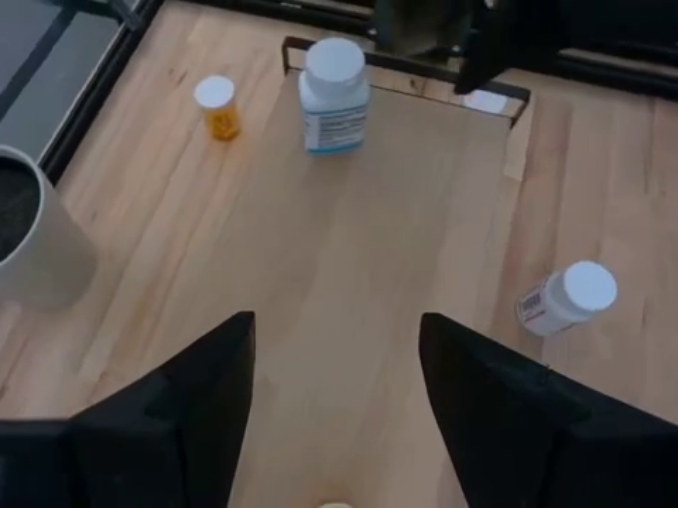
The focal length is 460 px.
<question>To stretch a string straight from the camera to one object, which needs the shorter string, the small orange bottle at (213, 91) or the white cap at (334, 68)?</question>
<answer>the white cap</answer>
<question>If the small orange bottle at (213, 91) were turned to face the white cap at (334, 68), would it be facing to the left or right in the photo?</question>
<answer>right</answer>
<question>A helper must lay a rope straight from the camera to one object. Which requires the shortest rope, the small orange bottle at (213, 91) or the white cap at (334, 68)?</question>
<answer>the white cap</answer>
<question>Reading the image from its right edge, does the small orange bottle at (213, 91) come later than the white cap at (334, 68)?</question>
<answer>yes</answer>
